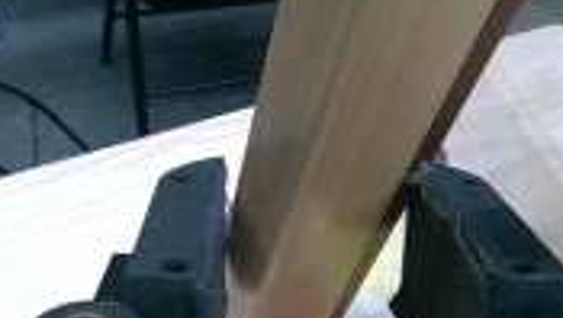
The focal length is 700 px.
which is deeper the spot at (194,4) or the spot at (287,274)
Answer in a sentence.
The farther one is the spot at (194,4).
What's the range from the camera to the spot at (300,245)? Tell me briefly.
3.8 inches, roughly.
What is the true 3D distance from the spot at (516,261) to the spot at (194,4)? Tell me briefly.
Roughly 43.0 inches in a straight line.
